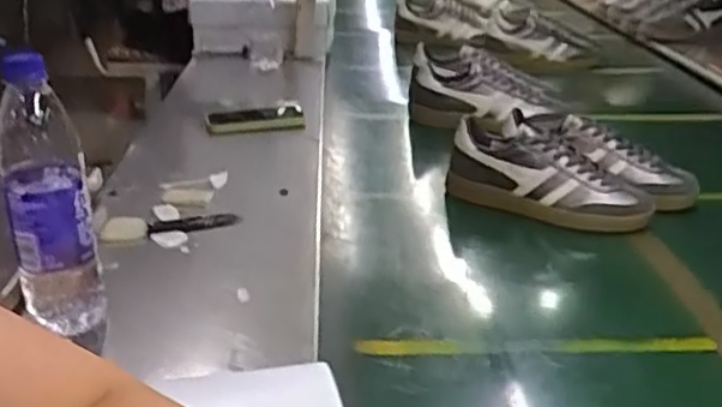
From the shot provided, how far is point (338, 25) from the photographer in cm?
192.3

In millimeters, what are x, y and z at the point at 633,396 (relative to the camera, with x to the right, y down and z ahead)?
(218, 154, 618)

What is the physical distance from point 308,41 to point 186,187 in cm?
67.7

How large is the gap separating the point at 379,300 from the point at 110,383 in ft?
1.562

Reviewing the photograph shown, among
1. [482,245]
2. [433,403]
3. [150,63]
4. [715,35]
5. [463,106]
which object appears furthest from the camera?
[150,63]

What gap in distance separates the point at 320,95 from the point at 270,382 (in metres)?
0.946

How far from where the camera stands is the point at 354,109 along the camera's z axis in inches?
54.75

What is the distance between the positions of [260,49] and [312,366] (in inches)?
39.74

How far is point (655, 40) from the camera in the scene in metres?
1.630

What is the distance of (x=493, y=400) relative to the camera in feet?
1.987

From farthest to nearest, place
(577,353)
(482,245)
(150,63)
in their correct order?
1. (150,63)
2. (482,245)
3. (577,353)

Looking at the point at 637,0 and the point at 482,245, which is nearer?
the point at 482,245

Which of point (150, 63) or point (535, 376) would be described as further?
point (150, 63)

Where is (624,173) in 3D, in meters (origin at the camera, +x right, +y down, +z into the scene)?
(0.321, -0.037, 0.948)

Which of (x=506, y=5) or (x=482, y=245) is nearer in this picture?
(x=482, y=245)

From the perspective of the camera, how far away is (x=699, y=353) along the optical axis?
0.670 m

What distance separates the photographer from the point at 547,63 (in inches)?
57.64

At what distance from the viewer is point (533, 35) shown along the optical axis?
1.608 metres

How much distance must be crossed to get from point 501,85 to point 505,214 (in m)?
0.336

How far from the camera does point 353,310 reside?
0.786 m

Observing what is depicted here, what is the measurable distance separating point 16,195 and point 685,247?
898mm

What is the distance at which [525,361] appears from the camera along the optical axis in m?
0.670

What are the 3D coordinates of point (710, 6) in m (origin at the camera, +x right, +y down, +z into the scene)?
(0.756, -0.425, 1.677)
